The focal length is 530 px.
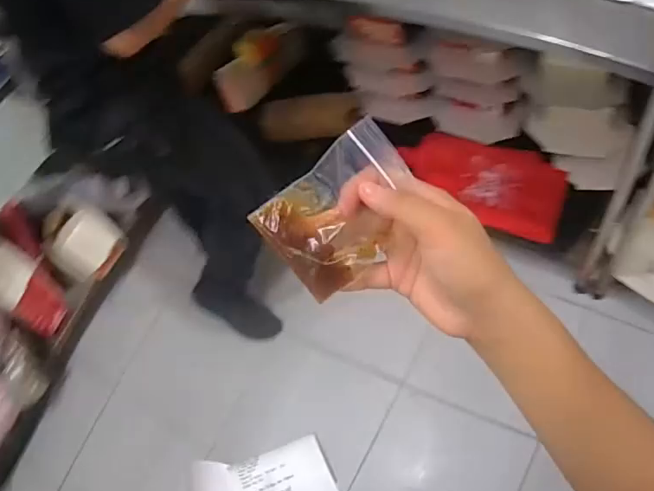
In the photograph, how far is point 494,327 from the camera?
290 mm

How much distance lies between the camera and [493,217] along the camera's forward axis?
1.451 m

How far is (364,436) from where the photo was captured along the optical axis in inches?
52.48

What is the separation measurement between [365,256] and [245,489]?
0.694 feet

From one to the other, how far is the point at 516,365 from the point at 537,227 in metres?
1.178

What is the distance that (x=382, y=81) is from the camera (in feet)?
5.057

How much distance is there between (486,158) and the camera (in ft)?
4.862

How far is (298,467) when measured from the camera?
38.2 cm

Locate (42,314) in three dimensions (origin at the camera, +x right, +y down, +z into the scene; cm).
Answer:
(-90.1, 20.6, 149.8)

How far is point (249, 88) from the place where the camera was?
1.749 meters

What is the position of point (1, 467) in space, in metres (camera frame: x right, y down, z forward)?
(-1.024, 0.666, 1.319)

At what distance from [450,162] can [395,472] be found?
86.8cm

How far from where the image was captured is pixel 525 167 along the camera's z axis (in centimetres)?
143.8

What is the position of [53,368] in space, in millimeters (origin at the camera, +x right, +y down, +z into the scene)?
(-873, 374, 1495)

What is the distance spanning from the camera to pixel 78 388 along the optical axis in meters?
1.503
